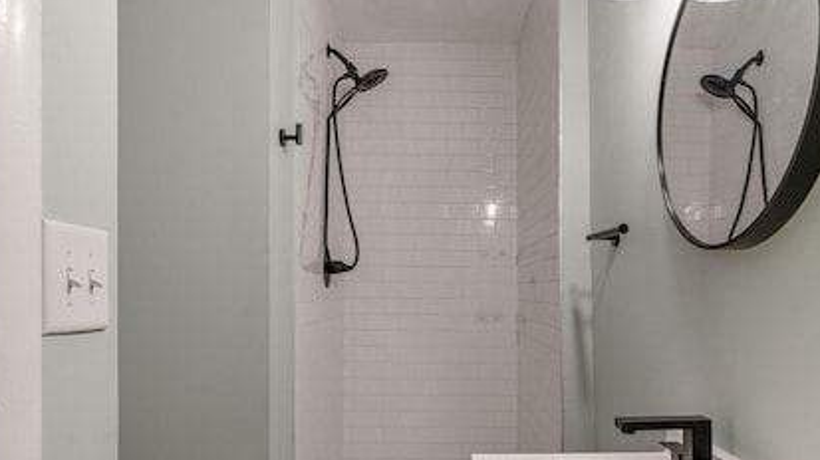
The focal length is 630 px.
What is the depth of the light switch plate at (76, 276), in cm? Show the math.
Edge pixels: (74, 223), (73, 334)
Actual size ≈ 11.8 cm
Size in the image = √((74 - 73)² + (334 - 223)²) = 111 px
Distance from the camera = focal length × actual size / size in the image = 630 × 11.8 / 111 = 67.0 cm
